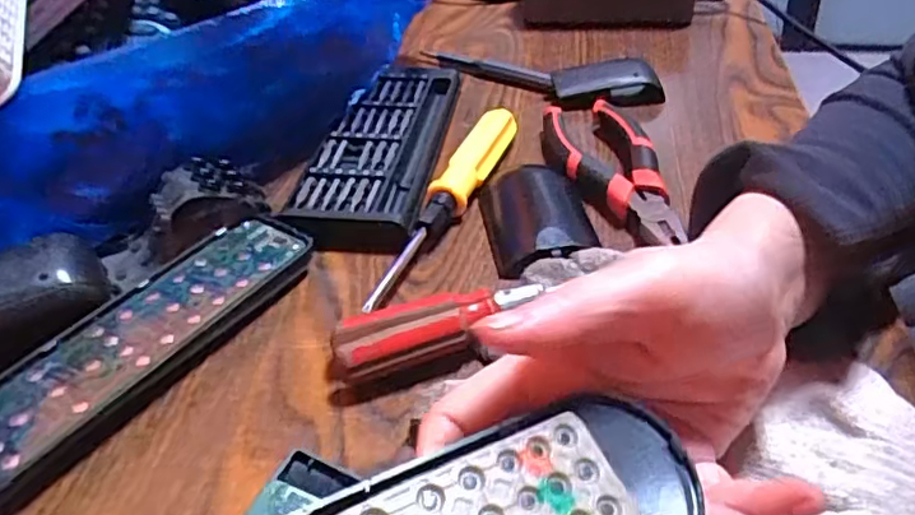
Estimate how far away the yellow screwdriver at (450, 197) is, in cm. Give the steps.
Edges: (511, 112), (361, 312)
Physical size across the view ≈ 12.2 cm
Size in the image = √((511 − 361)² + (312 − 112)²) = 250 px
Focal length ≈ 730 px
Distance from the camera = focal length × physical size / size in the image = 730 × 12.2 / 250 = 35.6 cm
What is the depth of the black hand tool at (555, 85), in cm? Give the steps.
Edges: (439, 63), (653, 70)
Physical size across the view ≈ 13.8 cm
Size in the image = √((653 − 439)² + (70 − 63)²) = 214 px
Distance from the camera = focal length × physical size / size in the image = 730 × 13.8 / 214 = 47.1 cm
